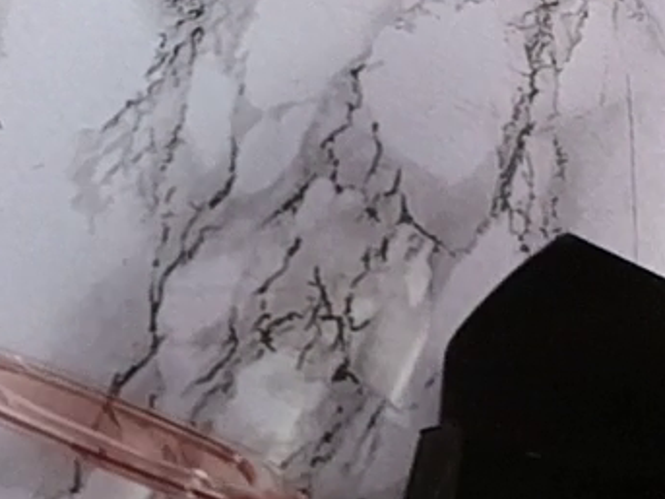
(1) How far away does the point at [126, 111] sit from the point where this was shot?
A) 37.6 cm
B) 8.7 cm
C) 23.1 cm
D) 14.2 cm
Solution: D
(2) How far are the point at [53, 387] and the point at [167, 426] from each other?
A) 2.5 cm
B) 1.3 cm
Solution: A
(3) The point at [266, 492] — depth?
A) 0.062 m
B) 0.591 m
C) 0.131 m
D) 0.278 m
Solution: C
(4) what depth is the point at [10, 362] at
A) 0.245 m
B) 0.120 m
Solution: B
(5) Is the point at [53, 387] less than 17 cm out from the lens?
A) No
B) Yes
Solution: B
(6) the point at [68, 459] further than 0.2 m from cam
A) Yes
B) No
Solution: B
